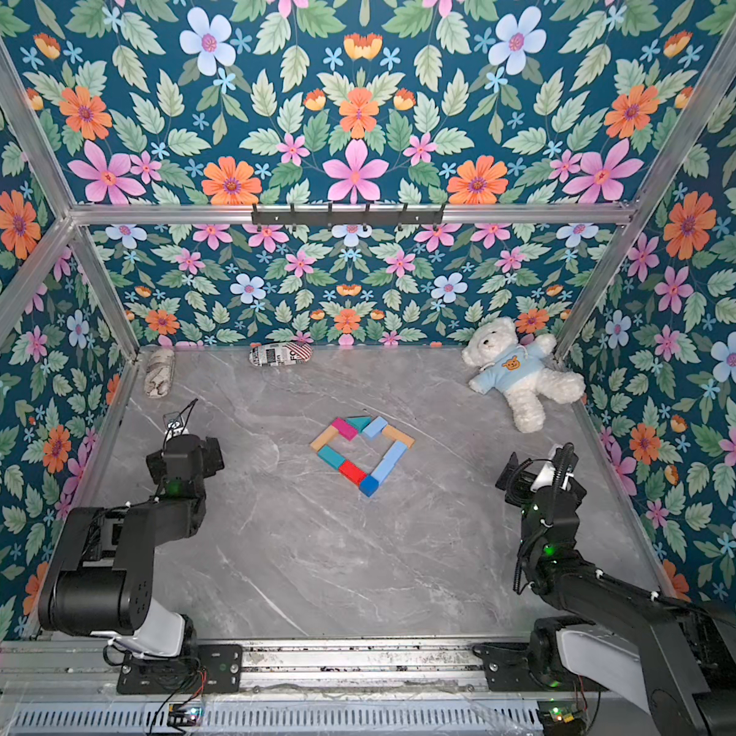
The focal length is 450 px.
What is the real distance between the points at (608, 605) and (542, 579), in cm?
12.4
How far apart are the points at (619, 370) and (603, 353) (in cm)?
6.9
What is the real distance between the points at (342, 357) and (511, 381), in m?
0.424
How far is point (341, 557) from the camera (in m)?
0.878
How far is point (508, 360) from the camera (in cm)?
108.1
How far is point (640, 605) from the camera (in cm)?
49.0
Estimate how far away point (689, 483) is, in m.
0.844
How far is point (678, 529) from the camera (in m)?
0.871
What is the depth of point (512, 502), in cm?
81.8
